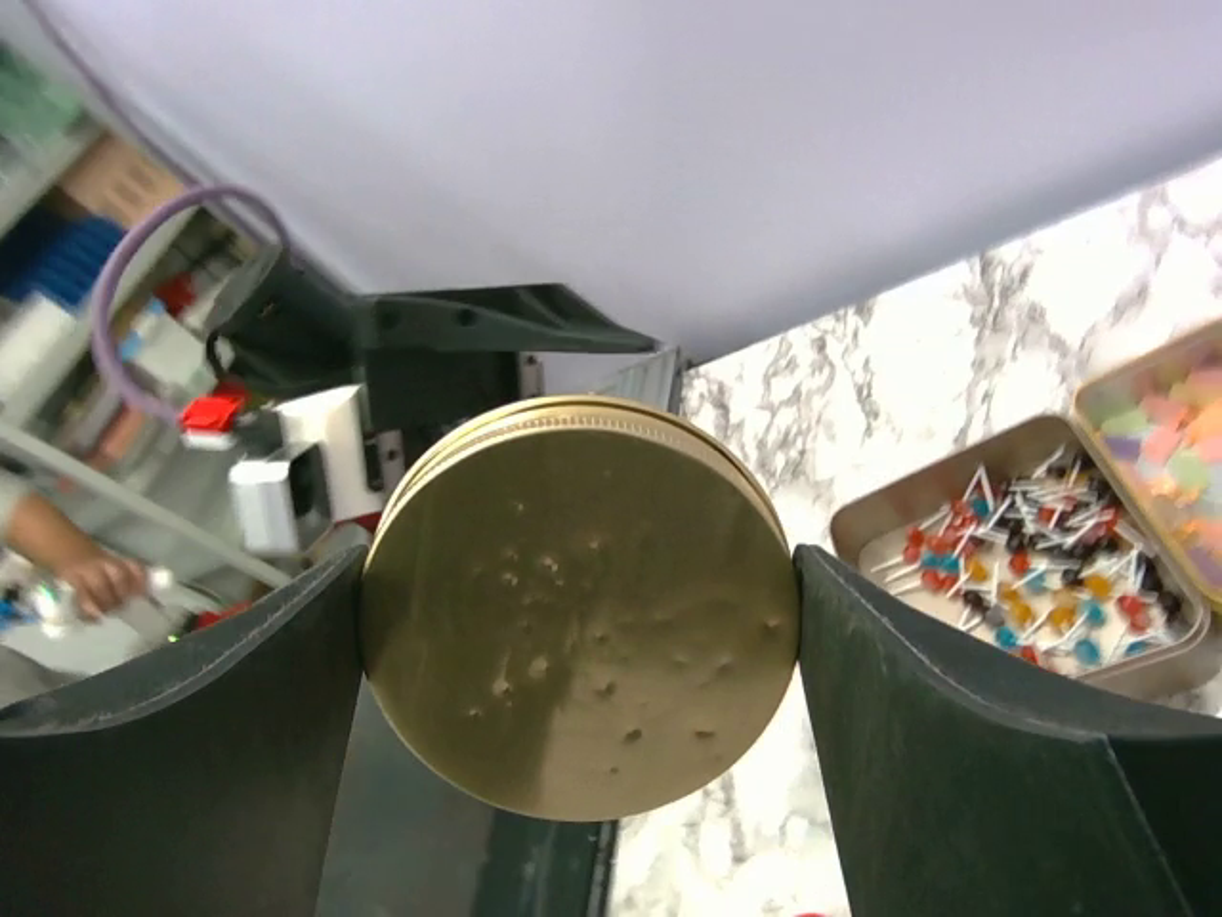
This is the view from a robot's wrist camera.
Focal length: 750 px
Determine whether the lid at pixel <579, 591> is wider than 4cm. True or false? true
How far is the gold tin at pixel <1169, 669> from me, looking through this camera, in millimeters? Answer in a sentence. The estimated depth of the gold tin at pixel <1169, 669> from the camera is 412mm.
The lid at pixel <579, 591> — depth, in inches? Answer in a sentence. The distance from the camera to the lid at pixel <579, 591> is 5.2in.
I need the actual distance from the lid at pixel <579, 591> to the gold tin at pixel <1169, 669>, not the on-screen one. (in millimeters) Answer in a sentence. The 3D distance between the lid at pixel <579, 591> and the gold tin at pixel <1169, 669> comes to 430mm.
